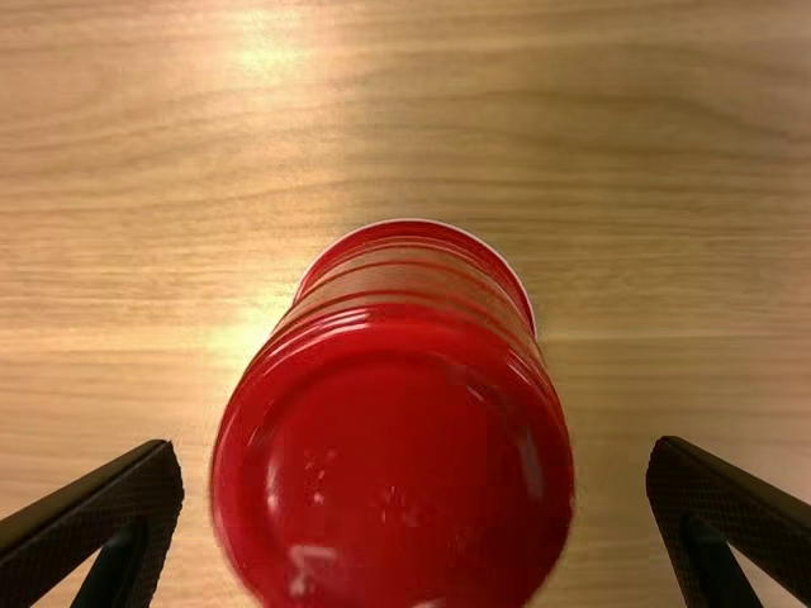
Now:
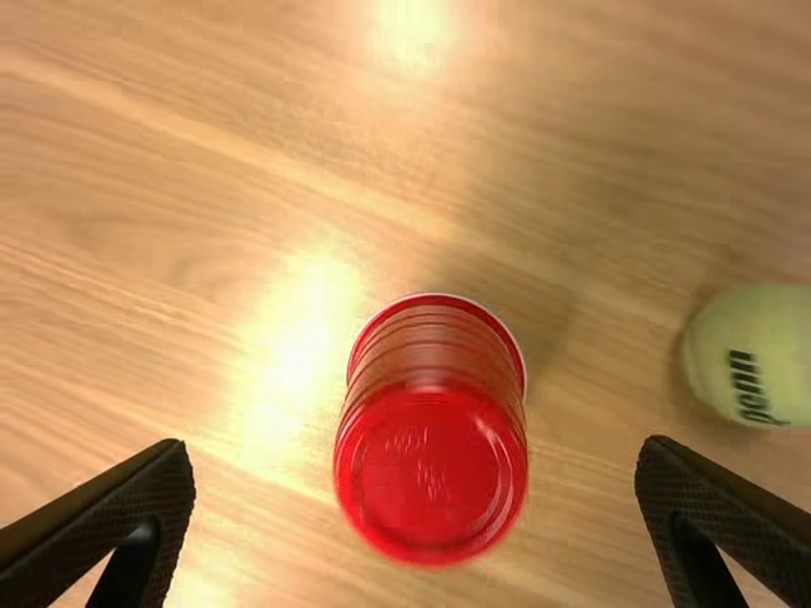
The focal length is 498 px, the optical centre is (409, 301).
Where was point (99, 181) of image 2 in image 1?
out of view
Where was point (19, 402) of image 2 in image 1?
out of view
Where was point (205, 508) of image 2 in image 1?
out of view
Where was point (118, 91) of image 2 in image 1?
out of view
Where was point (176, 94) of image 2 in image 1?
out of view
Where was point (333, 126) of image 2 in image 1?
out of view
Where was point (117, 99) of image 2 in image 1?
out of view
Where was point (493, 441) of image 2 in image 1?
moved
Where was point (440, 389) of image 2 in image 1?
moved
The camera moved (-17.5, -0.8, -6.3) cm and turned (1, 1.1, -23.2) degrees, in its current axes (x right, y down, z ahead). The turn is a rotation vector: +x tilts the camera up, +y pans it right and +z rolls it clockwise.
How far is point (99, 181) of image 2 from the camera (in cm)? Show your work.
Same point in image 1: out of view, so can't triangulate
Estimated depth ~ 26.5 cm
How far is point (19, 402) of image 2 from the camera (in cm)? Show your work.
Same point in image 1: out of view, so can't triangulate
Estimated depth ~ 28.4 cm
